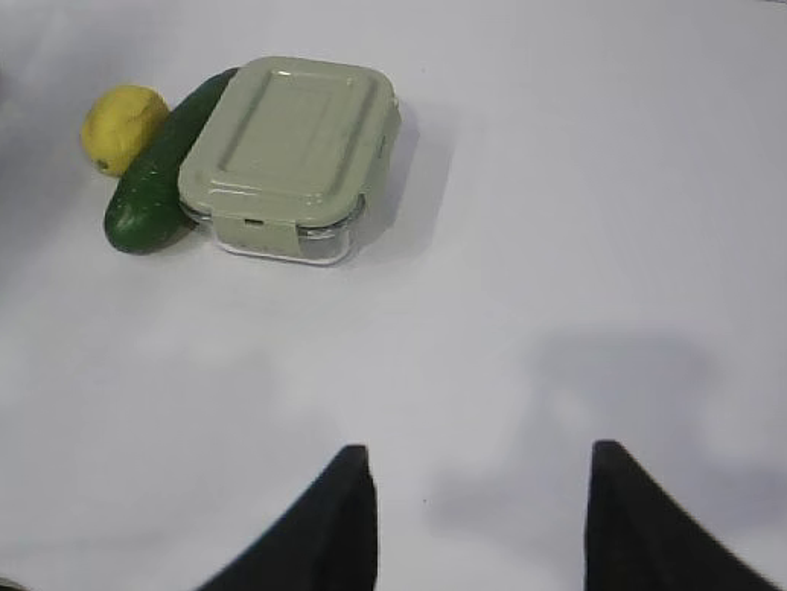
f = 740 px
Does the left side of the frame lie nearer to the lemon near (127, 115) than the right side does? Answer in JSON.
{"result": "yes"}

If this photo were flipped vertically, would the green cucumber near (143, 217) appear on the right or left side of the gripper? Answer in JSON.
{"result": "left"}

